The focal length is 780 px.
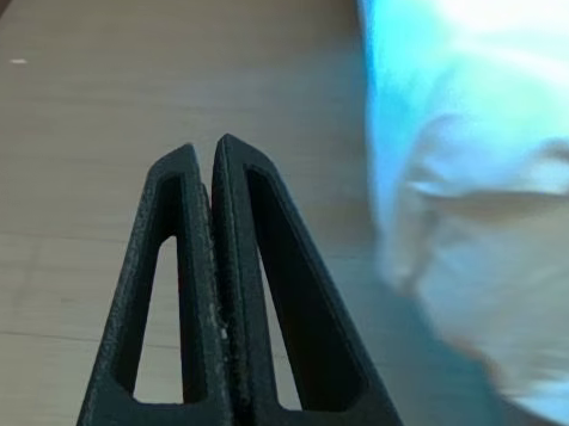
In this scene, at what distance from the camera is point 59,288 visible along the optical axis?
1.06 metres

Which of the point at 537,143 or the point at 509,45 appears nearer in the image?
the point at 537,143

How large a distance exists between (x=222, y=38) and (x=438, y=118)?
4.076ft

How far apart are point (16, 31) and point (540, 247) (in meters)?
1.42

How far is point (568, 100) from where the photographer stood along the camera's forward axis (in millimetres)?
481

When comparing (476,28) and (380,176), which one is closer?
(476,28)

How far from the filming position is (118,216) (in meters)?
1.20

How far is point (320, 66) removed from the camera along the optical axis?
5.415 ft

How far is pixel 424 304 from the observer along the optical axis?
63.3 centimetres

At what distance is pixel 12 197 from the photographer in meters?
1.21

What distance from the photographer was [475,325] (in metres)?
0.58

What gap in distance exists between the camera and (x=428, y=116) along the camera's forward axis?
1.774ft

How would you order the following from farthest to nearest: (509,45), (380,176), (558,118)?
(380,176), (509,45), (558,118)

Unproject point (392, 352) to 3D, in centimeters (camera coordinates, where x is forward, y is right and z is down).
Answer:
(105.3, 13.3, 18.0)

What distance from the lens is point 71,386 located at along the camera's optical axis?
3.083 ft

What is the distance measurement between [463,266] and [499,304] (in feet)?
0.11

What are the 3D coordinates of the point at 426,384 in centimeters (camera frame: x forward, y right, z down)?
(101.5, 16.8, 21.2)

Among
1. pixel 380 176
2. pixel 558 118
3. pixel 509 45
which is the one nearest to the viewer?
pixel 558 118

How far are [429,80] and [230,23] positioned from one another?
1.29 m

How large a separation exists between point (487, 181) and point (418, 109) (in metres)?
0.09

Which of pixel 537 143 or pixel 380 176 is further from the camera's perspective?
pixel 380 176

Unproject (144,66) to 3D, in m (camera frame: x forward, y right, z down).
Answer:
(1.584, -0.292, -0.304)

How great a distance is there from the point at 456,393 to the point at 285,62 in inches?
34.03
